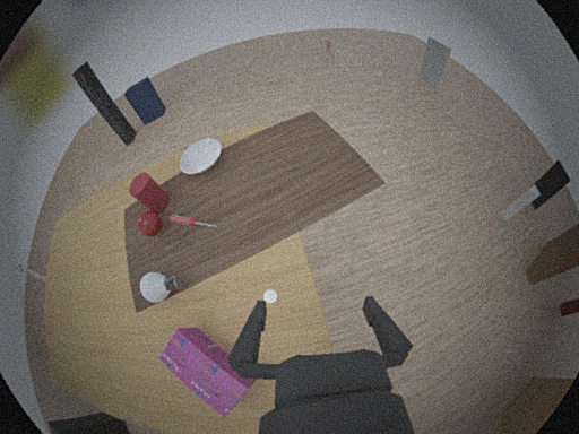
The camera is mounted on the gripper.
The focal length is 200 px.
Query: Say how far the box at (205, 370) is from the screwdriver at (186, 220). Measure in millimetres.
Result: 278 mm
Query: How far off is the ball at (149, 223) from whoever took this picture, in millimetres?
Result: 347 mm
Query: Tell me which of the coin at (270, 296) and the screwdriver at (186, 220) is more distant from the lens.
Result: The screwdriver
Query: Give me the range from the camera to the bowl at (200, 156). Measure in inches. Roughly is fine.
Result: 18 in
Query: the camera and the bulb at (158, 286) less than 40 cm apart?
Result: Yes
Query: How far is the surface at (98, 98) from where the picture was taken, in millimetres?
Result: 1157 mm
